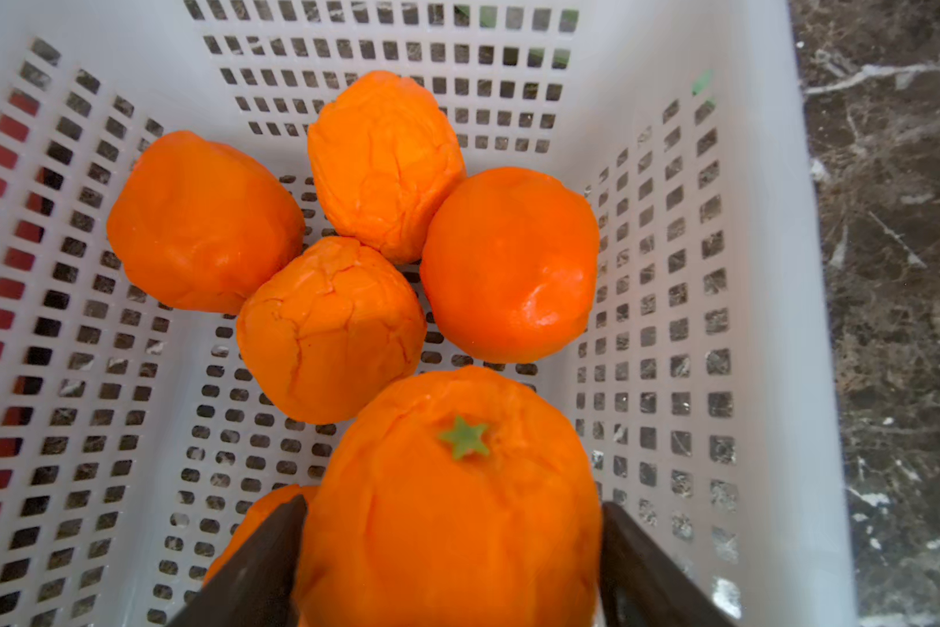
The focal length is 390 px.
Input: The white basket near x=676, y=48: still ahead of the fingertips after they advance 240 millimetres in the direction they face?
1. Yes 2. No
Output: 2. No
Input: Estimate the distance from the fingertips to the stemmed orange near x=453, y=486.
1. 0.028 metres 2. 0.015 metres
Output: 1. 0.028 metres
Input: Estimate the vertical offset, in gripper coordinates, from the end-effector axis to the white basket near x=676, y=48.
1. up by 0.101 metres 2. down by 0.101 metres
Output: 1. up by 0.101 metres
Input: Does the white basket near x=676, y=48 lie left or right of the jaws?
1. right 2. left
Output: 1. right
